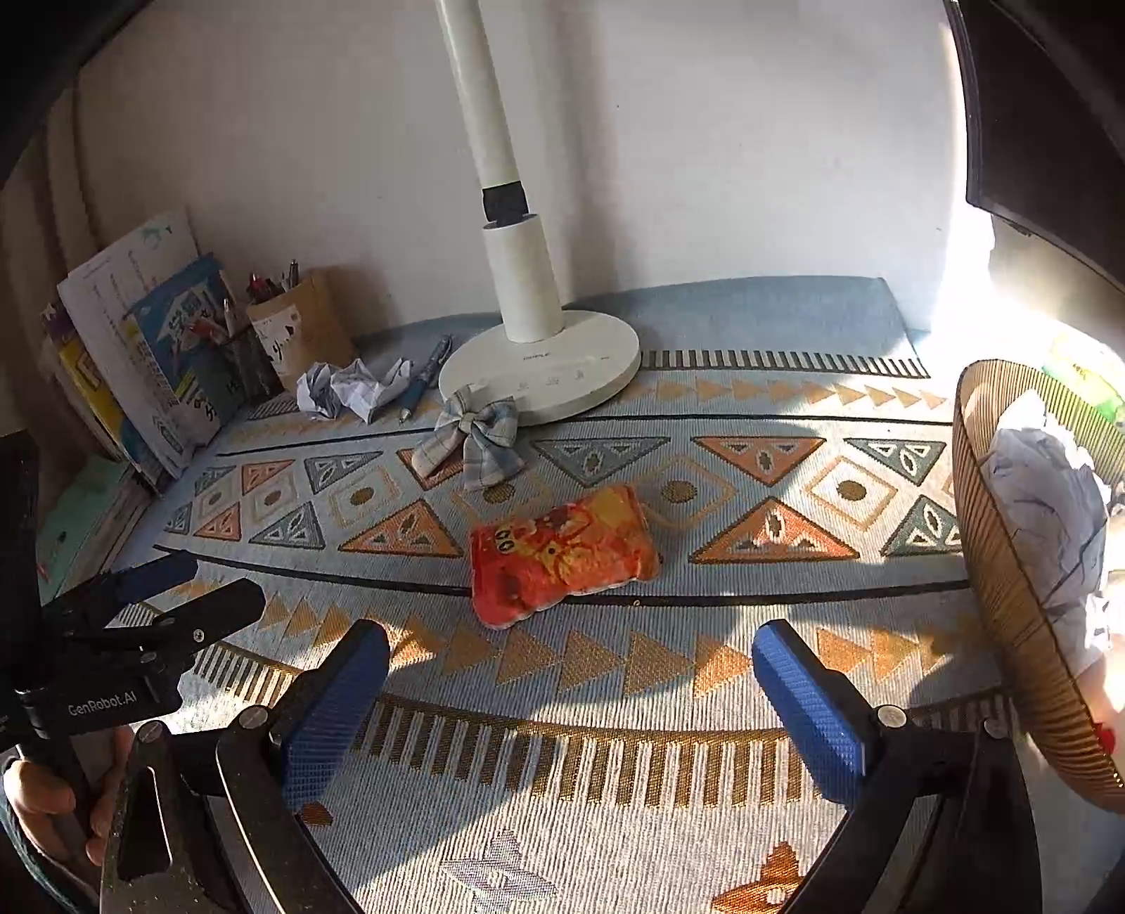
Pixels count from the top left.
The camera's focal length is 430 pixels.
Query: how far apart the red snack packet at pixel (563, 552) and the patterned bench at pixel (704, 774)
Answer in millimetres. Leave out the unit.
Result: 108
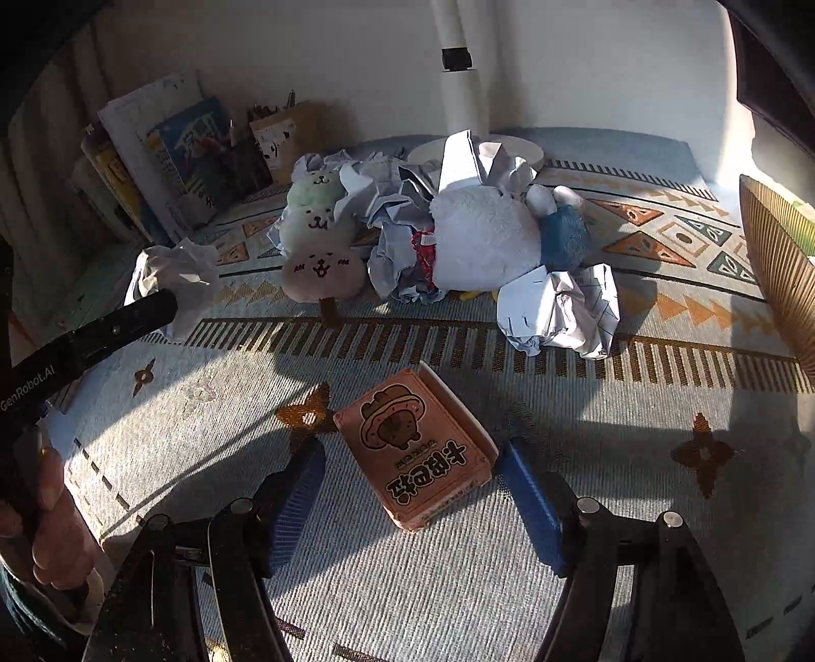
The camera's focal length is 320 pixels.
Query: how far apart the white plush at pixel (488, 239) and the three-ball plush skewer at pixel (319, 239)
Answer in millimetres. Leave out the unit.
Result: 118
